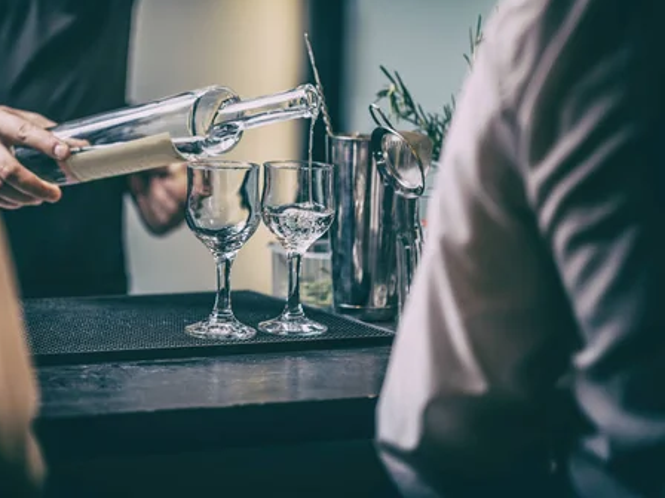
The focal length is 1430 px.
The empty stemmed glass @ (223,233) has a depth from the camera of 1.24 m.
The distance of the empty stemmed glass @ (223,233) from the black rubber bar mat @ (168,325) is about 0.10 m.
Relative to the camera, the black rubber bar mat @ (168,325) sits at a depth of 1.27 m.
The Euclidean distance from the metal cocktail shaker @ (361,231) to the clear glass bottle @ (166,132) measures 0.22 m.
The 3D distance between the surface at (348,151) and the surface at (530,159) comes to 0.49 m.
The clear glass bottle @ (166,132) is at a depth of 1.28 m.
The distance from the camera to the metal cocktail shaker @ (361,231) is 1.36 m.
Between the surface at (419,375) and the surface at (296,171), the one closer to the camera is the surface at (419,375).
